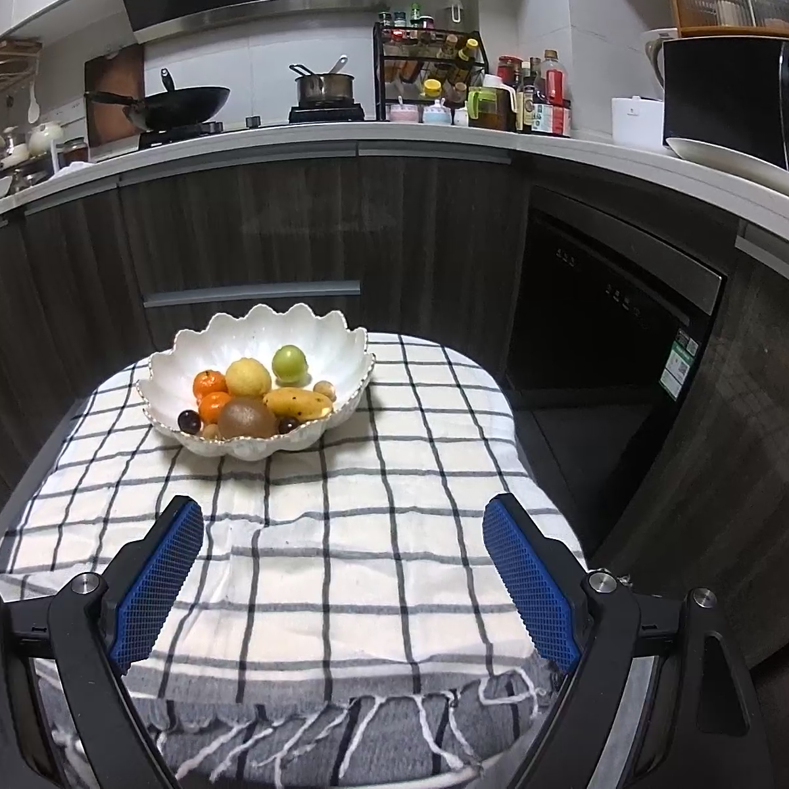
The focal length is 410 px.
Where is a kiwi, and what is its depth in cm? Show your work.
Position in the image: (246, 416)
Edges: (218, 418), (275, 416)
Span in the image = sqrt((275 - 218)^2 + (418 - 416)^2) = 57 px
Physical span ≈ 6.2 cm
Depth = focal length * physical span / span in the image = 410 * 6.2 / 57 = 44.6 cm
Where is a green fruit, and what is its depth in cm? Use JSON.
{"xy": [290, 363], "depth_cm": 51.0}
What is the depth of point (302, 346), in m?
0.581
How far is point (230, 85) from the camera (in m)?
1.127
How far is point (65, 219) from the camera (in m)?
0.855
